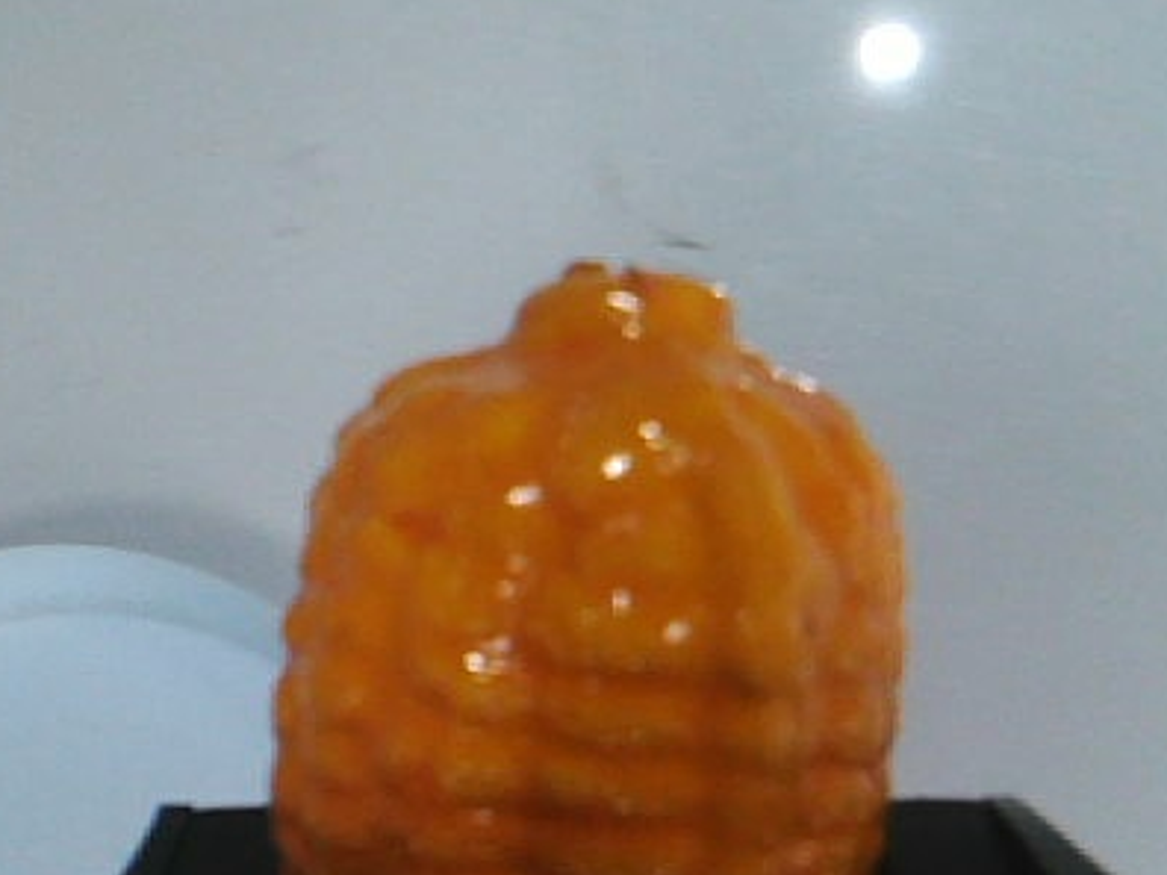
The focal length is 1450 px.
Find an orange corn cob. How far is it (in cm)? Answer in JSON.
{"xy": [596, 614], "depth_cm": 8.7}
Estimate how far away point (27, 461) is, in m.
0.332
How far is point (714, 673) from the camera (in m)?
0.088
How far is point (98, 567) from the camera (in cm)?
32.4
